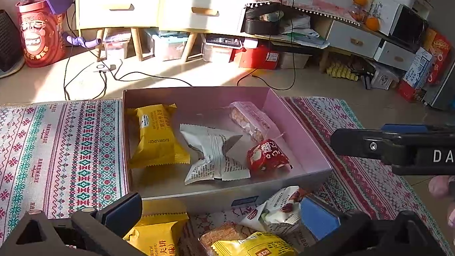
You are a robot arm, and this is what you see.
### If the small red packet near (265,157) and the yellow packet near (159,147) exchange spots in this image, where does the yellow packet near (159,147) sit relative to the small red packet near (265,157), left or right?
right

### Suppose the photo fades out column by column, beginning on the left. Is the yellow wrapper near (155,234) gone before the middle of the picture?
yes

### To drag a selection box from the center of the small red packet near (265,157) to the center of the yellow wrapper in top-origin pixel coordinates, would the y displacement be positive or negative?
positive

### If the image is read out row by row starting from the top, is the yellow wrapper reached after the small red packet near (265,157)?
yes

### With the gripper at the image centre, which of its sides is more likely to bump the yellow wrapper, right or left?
left

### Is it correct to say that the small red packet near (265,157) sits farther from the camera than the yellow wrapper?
yes

